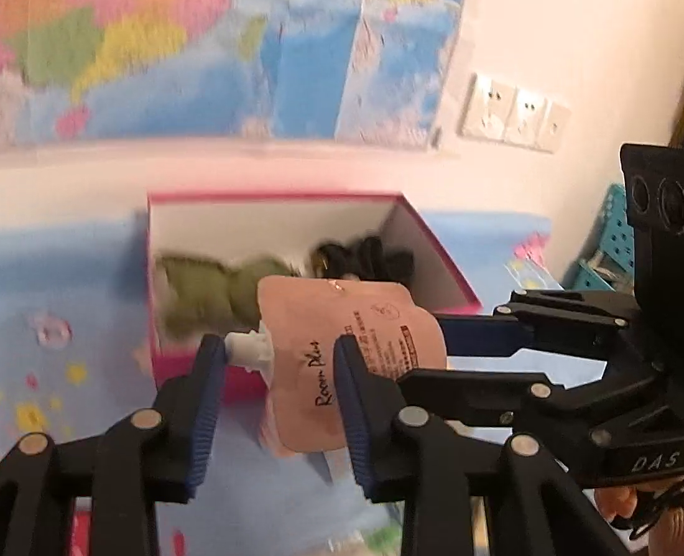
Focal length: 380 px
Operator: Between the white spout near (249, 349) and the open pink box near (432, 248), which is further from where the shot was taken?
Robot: The open pink box.
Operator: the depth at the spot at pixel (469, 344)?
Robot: Approximately 16.1 cm.
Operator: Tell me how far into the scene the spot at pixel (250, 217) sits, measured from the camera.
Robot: Approximately 38.6 cm.
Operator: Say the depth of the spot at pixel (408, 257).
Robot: Approximately 39.6 cm.
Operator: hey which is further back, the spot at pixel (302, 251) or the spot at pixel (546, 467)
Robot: The spot at pixel (302, 251).
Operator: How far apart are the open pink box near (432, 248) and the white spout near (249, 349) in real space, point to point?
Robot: Approximately 31.2 cm.
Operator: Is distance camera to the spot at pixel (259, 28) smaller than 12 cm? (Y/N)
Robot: N.
